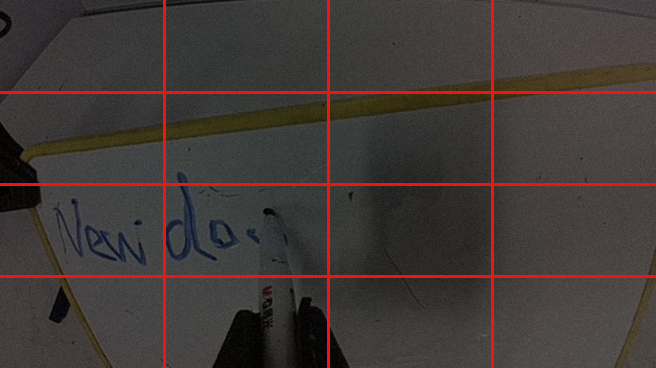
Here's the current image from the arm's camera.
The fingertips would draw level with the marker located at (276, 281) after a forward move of 0.9 centimetres.
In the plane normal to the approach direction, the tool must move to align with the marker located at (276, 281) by 0.2 centimetres left and 0.8 centimetres up.
